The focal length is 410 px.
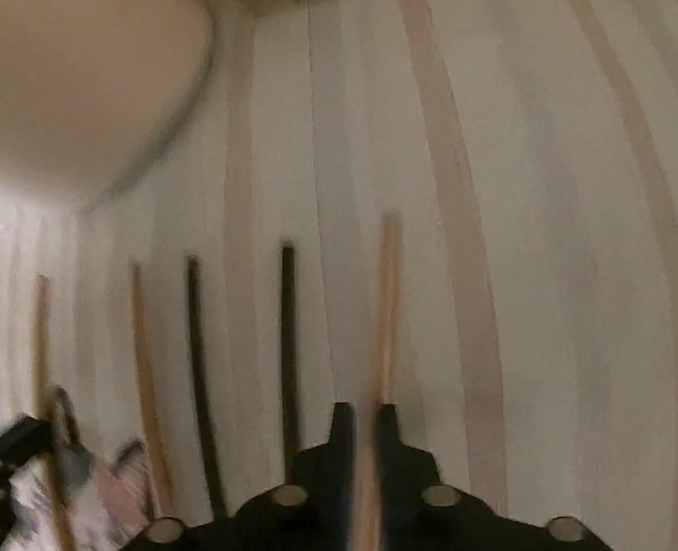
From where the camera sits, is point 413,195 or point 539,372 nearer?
point 539,372

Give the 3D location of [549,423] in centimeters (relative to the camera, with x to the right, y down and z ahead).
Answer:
(6.7, 4.6, 11.0)

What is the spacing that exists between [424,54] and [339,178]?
0.205 ft

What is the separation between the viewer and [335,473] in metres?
0.08

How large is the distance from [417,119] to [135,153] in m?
0.12

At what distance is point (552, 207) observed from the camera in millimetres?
119

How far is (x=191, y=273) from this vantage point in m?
0.16

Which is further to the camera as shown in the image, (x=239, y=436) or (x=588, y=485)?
(x=239, y=436)

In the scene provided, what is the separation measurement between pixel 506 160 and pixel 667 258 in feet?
0.21

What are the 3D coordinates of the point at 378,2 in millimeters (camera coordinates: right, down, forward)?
(15, -124, 153)

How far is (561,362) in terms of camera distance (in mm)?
112

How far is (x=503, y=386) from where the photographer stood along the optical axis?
11.7 centimetres

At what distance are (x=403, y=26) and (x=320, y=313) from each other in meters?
0.12

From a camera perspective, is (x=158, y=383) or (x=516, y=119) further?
(x=158, y=383)

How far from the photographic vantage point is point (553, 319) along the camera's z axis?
115mm

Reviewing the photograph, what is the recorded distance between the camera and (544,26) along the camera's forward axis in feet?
0.40

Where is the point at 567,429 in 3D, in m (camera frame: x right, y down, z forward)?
(0.073, 0.048, 0.108)

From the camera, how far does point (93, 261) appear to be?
18.2cm

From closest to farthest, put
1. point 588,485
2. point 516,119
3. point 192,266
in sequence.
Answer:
point 588,485 → point 516,119 → point 192,266

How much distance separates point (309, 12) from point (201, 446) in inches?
7.82

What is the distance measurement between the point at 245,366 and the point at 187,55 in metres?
0.14

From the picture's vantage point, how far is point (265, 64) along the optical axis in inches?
6.43

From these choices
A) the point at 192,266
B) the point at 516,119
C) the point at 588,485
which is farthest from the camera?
the point at 192,266
